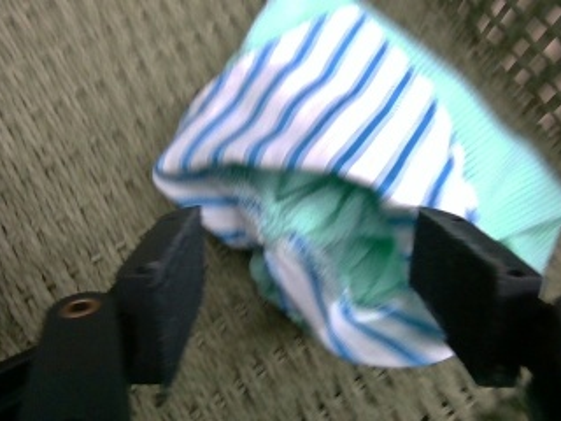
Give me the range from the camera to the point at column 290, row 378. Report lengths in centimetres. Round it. 16 centimetres.
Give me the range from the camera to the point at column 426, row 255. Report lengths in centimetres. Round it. 9 centimetres.
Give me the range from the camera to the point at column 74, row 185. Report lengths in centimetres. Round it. 17 centimetres.
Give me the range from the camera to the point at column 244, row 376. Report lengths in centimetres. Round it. 16 centimetres.
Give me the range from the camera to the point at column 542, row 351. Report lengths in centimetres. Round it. 6 centimetres.
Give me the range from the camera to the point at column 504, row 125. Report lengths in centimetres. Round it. 19 centimetres.
